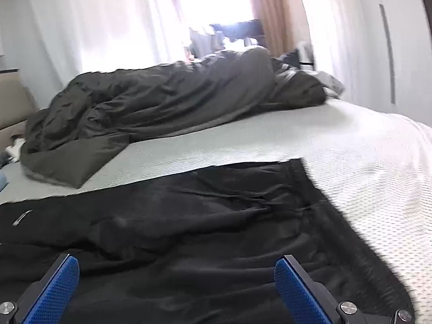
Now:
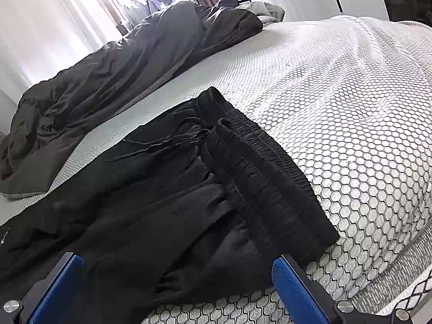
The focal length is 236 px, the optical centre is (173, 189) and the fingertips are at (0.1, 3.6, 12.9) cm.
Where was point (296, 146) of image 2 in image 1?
[380, 247]
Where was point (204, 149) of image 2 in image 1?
[307, 225]
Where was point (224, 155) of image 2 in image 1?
[337, 241]
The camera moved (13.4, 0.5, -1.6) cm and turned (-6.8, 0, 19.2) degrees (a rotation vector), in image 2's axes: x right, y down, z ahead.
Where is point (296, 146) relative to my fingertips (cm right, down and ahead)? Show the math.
Same point in image 1: (380, 247)
Lens distortion: too large to triangulate
Estimated depth: about 22.8 cm
Right of the camera: about 13.3 cm
Down from the camera: about -4.6 cm
Offset = (right, down, depth) - fingertips = (13.3, -4.6, 22.8) - (0.1, 3.6, 12.9) = (13.2, -8.2, 9.9) cm
If I closed now, would that point be between the fingertips? no
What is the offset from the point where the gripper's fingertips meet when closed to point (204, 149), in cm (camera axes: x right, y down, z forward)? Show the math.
Same point in image 1: (307, 225)
Lens distortion: too large to triangulate
Estimated depth: about 27.4 cm
Right of the camera = (x - centre x) * depth / focal length = (204 - 173) * 27.4 / 236 = 3.6 cm
Down from the camera = (y - centre y) * depth / focal length = (149 - 189) * 27.4 / 236 = -4.6 cm
Offset = (right, down, depth) - fingertips = (3.6, -4.6, 27.4) - (0.1, 3.6, 12.9) = (3.5, -8.2, 14.5) cm
If I closed now, would that point be between the fingertips? no
